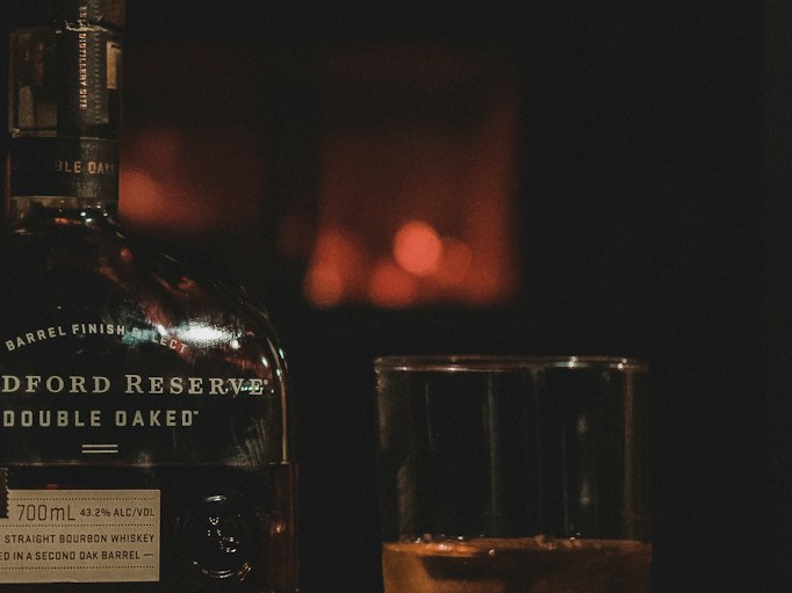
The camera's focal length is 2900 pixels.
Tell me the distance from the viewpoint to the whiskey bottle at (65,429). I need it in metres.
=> around 0.862 m
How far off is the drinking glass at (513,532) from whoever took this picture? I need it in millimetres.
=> around 834 mm
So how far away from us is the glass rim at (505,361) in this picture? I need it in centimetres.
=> around 84.0 cm
